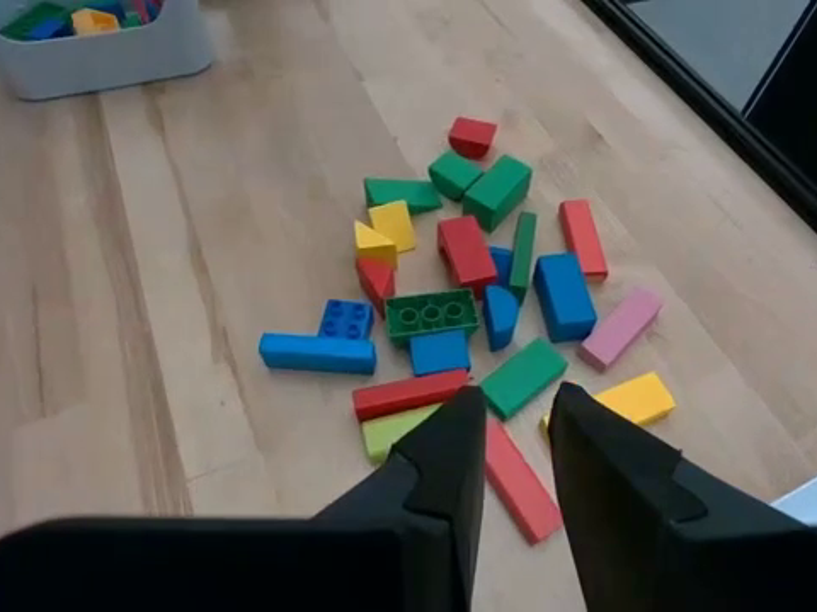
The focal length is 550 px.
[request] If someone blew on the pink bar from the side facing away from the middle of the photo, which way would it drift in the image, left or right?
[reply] left
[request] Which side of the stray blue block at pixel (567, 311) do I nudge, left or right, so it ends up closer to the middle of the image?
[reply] right
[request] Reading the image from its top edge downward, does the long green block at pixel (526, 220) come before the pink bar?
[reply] yes
